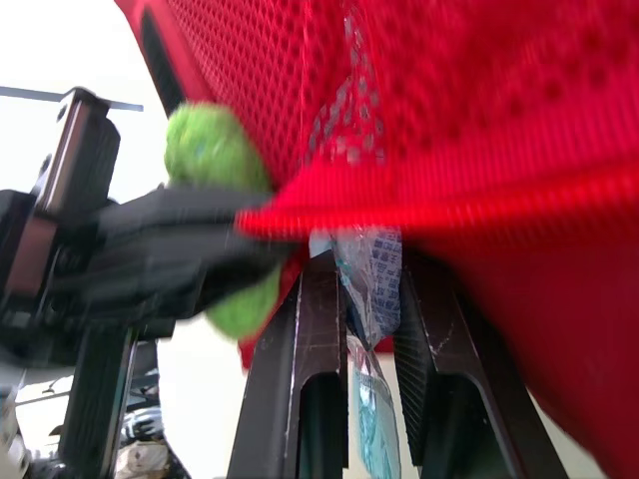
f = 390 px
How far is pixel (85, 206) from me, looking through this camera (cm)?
Approximately 11.5 centimeters.
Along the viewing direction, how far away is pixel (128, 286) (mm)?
Approximately 90 millimeters.
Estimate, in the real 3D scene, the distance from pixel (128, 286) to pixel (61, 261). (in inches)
Approximately 1.0 inches.
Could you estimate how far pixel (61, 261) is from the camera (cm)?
Approximately 10.1 centimeters.
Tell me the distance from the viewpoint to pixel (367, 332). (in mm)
Approximately 73 millimeters.
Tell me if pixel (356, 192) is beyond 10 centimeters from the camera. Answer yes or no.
No.
